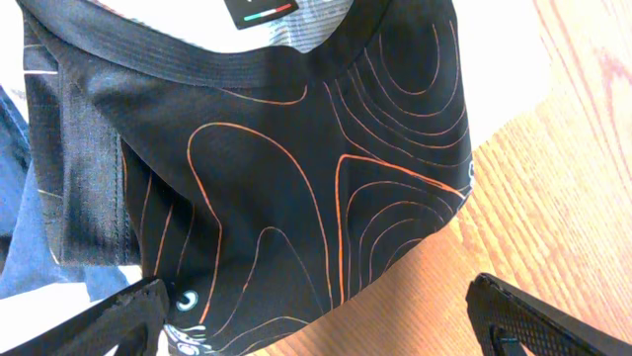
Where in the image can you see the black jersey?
(296, 188)

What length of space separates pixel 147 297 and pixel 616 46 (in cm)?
47.4

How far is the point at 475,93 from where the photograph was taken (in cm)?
18.8

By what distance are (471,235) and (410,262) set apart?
0.067m

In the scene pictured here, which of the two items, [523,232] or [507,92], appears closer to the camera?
[507,92]

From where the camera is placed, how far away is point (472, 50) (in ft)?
0.594

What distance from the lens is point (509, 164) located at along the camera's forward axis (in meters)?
0.297

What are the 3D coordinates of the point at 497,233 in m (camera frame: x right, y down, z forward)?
(0.166, 0.051, 0.296)

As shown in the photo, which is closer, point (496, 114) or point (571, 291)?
point (496, 114)

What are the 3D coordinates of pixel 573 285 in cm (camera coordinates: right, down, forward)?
(27.0, 11.3, 33.6)

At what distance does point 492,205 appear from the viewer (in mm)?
293

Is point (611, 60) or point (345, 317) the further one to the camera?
point (611, 60)

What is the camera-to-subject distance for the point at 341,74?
14.7cm

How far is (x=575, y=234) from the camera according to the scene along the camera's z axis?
33.3cm

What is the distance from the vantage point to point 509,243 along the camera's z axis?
0.991 feet

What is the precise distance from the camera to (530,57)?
20.9 centimetres

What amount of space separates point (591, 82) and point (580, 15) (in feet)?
0.223

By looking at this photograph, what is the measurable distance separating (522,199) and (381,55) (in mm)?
240
